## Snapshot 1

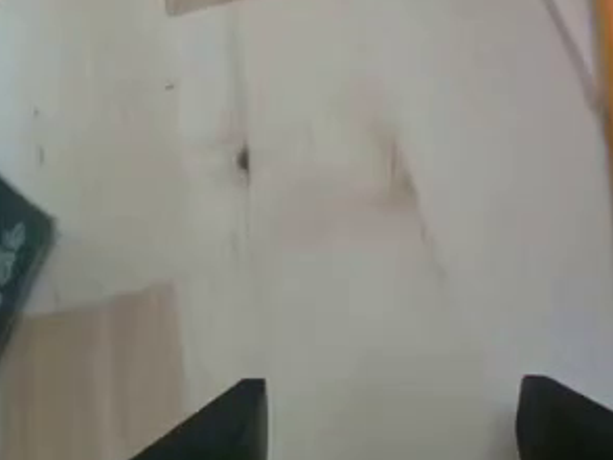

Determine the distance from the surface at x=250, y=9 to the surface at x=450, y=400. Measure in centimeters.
11.9 cm
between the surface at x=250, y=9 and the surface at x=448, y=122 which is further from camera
the surface at x=250, y=9
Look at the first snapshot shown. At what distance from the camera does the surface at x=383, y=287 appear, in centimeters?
14.0 cm
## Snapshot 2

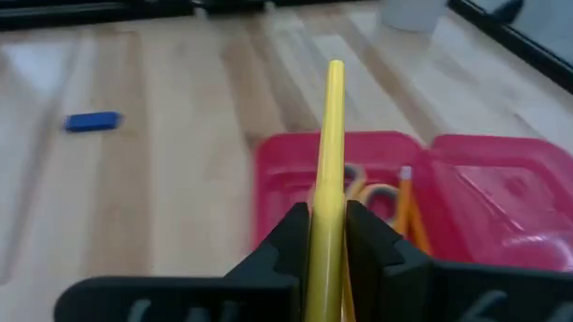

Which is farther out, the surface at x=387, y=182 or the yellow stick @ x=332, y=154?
the surface at x=387, y=182
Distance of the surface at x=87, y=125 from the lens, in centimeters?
30.3 cm
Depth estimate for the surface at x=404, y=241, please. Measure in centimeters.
7.2 cm
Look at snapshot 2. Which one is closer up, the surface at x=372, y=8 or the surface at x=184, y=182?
the surface at x=184, y=182
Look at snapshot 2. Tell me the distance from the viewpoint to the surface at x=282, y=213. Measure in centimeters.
25.1 cm
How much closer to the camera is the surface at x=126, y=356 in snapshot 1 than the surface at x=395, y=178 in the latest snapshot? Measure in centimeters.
12.8 cm
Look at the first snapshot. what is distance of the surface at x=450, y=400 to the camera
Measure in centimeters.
12.4 cm
